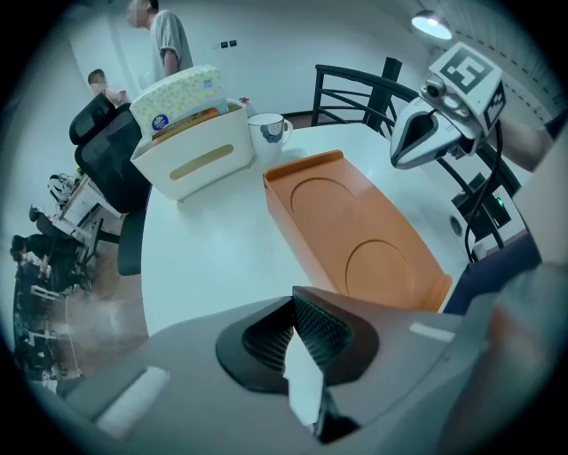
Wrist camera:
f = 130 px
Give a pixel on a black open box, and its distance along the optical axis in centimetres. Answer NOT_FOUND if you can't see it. NOT_FOUND
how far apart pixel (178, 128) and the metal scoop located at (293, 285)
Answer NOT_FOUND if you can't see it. NOT_FOUND
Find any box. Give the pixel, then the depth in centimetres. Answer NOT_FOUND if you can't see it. (355, 235), 12.5 cm
